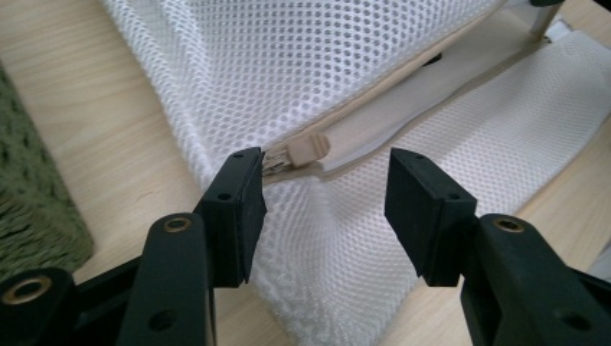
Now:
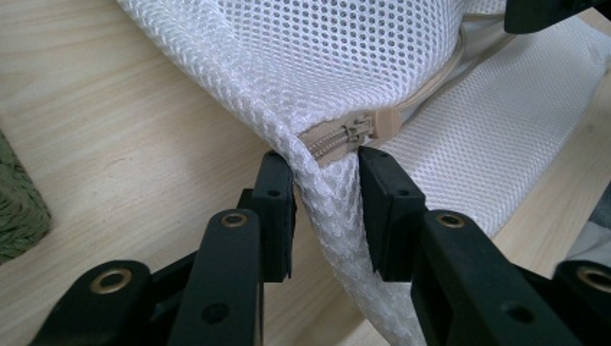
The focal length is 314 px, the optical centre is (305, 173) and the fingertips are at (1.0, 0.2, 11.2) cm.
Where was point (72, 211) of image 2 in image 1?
[110, 237]
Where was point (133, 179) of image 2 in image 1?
[159, 210]
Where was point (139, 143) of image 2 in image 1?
[165, 178]
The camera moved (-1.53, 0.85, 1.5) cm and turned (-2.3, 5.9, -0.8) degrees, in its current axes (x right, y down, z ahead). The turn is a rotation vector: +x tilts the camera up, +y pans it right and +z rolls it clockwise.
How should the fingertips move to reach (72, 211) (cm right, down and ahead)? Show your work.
Same point in image 1: (110, 237)
Lens distortion: small
Corrected for the turn = (110, 237) rotated by (2.3, -5.9, 0.8) degrees = (63, 225)
Shift in y = 225 - 211 = 14 px
Pixels from centre = 225 - 173 = 52 px
Depth = (focal length * move down - pixels from centre * move ahead) / shift = (314 * 0.85 - 52 * 1.5) / 14 = (266.9 - 78) / 14 = 188.9 / 14 = 13.5 cm
Right of the camera = (x - centre x) * depth / focal length = (72 - 305) * 13.5 / 314 = -10.0 cm
Down from the camera = (y - centre y) * depth / focal length = (211 - 173) * 13.5 / 314 = 1.6 cm
Offset = (right, down, depth) - fingertips = (-10.0, 1.6, 13.5) - (1.0, 0.2, 11.2) = (-11.0, 1.4, 2.3) cm
Between the fingers? no
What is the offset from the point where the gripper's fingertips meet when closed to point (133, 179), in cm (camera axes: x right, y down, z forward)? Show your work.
Same point in image 1: (159, 210)
Lens distortion: small
Corrected for the turn = (159, 210) rotated by (2.3, -5.9, 0.8) degrees = (118, 197)
Shift in y = 197 - 179 = 18 px
Pixels from centre = 197 - 173 = 24 px
Depth = (focal length * move down - pixels from centre * move ahead) / shift = (314 * 0.85 - 24 * 1.5) / 18 = (266.9 - 36) / 18 = 230.9 / 18 = 12.8 cm
Right of the camera = (x - centre x) * depth / focal length = (133 - 305) * 12.8 / 314 = -7.0 cm
Down from the camera = (y - centre y) * depth / focal length = (179 - 173) * 12.8 / 314 = 0.2 cm
Offset = (right, down, depth) - fingertips = (-7.0, 0.2, 12.8) - (1.0, 0.2, 11.2) = (-8.0, 0.0, 1.6) cm
Between the fingers? no
